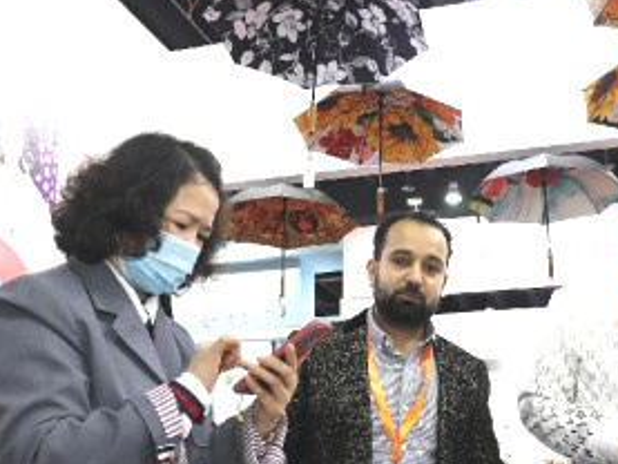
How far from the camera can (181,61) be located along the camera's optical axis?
8594 mm

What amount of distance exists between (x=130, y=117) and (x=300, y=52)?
3049mm

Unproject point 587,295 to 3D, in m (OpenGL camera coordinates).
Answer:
(0.80, -0.18, -2.46)

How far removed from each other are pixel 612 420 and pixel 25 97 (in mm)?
5038

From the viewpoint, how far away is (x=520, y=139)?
7.50 metres

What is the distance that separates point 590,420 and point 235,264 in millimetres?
8015

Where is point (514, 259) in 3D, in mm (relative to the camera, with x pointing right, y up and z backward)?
(2097, -290, -8803)

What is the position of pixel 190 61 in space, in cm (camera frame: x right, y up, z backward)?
(-114, 164, -857)

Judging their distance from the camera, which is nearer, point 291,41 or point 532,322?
point 291,41

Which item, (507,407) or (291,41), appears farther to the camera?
(507,407)

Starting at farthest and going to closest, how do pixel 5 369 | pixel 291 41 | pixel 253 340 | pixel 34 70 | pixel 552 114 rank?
pixel 253 340 → pixel 552 114 → pixel 34 70 → pixel 291 41 → pixel 5 369

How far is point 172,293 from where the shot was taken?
2.04 m

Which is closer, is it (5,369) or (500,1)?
(5,369)

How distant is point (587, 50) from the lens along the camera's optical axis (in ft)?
24.2

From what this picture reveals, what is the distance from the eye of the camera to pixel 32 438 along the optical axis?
4.80 feet

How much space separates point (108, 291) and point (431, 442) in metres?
1.03

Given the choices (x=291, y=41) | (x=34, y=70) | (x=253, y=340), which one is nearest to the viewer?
(x=291, y=41)

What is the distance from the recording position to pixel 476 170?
8.57 metres

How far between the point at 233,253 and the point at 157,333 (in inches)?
306

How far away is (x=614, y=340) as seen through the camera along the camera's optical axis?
2.34m

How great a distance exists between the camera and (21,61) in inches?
241

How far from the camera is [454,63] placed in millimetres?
7820

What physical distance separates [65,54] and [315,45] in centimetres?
256
